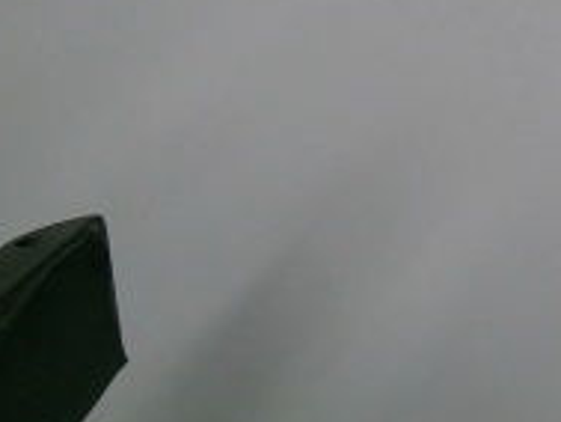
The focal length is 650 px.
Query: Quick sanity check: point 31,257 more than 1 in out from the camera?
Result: Yes
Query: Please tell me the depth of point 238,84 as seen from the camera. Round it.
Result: 17 cm.
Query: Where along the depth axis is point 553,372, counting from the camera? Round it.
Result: Estimated at 15 cm.
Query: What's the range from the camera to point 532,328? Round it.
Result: About 16 cm.
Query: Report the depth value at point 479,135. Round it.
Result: 18 cm, roughly.
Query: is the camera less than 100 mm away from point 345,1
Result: No
